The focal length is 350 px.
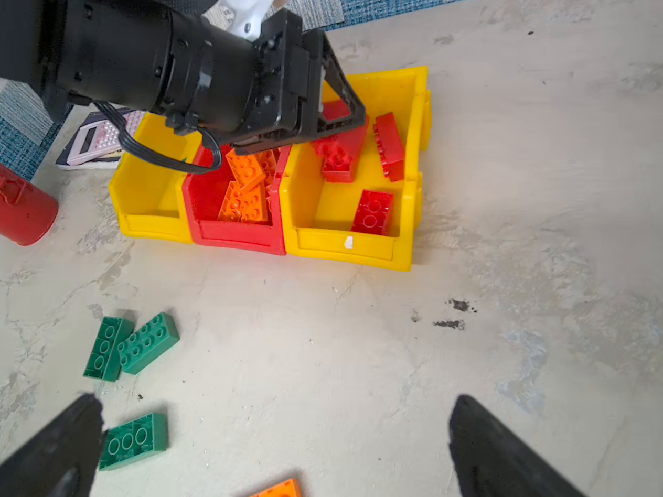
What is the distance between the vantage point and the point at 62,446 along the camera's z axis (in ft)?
0.238

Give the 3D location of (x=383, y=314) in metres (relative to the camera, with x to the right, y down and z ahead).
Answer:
(0.044, 0.056, 0.342)

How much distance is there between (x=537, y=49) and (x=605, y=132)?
0.123m

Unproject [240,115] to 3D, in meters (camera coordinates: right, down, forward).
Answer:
(-0.056, -0.076, 0.205)

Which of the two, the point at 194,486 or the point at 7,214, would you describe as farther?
the point at 7,214

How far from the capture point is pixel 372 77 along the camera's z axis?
35.7 centimetres

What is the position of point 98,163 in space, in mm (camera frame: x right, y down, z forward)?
(-391, -133, 532)

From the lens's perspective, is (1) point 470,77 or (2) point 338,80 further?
(1) point 470,77

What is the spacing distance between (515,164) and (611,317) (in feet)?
0.470

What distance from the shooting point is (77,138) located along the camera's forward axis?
0.560 m

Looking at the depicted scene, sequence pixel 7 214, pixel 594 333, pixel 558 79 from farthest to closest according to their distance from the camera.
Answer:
pixel 7 214 → pixel 558 79 → pixel 594 333

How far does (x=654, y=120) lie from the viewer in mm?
357

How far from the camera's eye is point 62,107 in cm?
15.2

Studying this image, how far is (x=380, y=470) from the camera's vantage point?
0.296 meters

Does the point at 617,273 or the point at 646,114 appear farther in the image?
the point at 646,114

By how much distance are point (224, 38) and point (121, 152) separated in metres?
0.449

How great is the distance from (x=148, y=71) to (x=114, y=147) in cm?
46.2

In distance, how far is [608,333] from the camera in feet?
0.988

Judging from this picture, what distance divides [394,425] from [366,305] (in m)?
0.095

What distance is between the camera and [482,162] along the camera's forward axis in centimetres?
37.9

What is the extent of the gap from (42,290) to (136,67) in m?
0.478

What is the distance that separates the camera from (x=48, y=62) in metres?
0.132

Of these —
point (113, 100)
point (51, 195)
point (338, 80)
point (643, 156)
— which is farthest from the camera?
point (51, 195)
